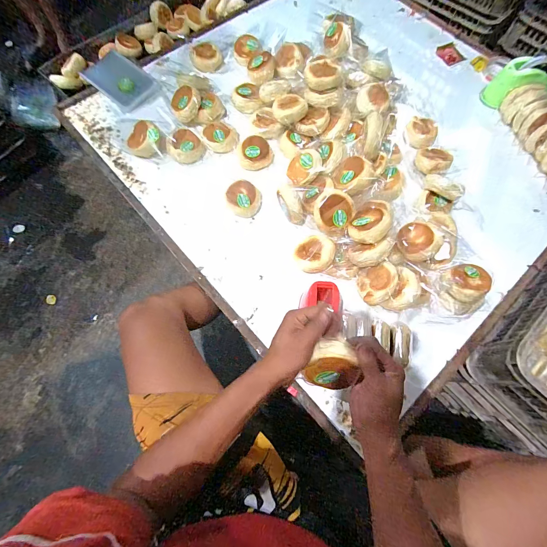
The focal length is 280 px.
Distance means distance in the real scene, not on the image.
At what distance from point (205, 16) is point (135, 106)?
2.206 ft

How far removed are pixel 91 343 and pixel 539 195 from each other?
1365 millimetres

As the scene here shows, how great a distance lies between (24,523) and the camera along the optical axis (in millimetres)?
255

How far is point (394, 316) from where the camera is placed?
62.2cm

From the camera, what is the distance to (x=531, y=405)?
53.1 centimetres

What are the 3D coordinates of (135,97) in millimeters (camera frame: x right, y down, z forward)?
(-399, -511, 805)

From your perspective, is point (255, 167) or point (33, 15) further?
point (33, 15)

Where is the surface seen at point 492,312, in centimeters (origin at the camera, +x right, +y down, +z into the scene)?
(49.0, 8.8, 62.2)

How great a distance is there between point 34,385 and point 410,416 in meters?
1.053

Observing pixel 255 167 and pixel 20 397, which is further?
pixel 20 397

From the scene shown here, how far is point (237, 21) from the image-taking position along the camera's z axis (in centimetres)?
89.5

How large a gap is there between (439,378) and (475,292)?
0.196m

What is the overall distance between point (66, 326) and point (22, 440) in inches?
13.29

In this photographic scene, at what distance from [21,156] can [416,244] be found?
4.511 feet

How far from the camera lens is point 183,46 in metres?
0.876

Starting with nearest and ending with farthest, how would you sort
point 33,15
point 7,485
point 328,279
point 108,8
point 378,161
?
point 328,279 < point 378,161 < point 7,485 < point 33,15 < point 108,8

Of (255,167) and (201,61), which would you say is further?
(201,61)

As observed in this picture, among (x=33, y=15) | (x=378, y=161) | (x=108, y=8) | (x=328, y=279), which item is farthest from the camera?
(x=108, y=8)

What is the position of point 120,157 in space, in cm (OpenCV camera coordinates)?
(-41.2, -31.2, 74.7)

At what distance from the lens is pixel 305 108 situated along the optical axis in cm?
74.2

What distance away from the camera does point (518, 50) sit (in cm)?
119.3

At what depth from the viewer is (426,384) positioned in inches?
22.96

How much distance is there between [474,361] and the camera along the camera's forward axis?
60.3 centimetres
